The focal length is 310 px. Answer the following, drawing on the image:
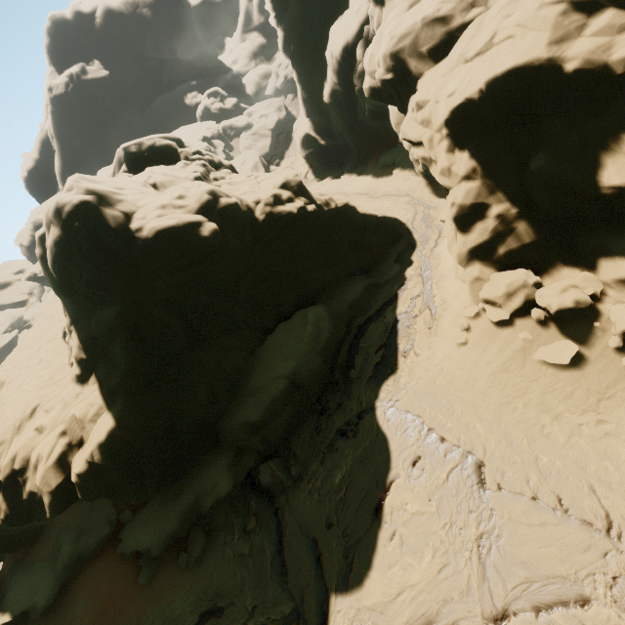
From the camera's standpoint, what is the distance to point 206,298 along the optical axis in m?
13.0

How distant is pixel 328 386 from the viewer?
44.6ft

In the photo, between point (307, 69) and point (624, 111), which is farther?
point (307, 69)

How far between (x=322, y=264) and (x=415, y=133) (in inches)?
286

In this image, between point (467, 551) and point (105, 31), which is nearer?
point (467, 551)

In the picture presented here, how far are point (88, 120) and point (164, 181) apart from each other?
74.2m

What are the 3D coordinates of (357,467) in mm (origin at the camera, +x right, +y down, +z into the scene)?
(1526, 5201, 10500)

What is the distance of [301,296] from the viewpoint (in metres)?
17.1

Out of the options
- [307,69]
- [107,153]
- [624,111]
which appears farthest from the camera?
[107,153]

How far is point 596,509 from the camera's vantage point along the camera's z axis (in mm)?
6977

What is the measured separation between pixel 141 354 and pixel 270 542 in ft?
26.0

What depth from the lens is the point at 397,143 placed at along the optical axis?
30.4 meters

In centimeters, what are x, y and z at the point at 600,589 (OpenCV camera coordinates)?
(570, 549, 620)

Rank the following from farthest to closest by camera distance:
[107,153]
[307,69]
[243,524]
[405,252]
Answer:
[107,153] → [307,69] → [405,252] → [243,524]

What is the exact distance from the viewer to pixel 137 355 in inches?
453

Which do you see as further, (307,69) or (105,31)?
(105,31)

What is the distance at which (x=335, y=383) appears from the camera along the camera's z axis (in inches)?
534

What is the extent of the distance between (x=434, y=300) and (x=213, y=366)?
9.92 meters

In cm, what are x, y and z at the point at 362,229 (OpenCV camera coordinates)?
(285, -467, 1769)

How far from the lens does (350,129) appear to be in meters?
31.8

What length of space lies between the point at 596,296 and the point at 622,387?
2.64 m

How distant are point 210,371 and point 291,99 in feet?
227

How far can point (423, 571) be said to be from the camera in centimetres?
777
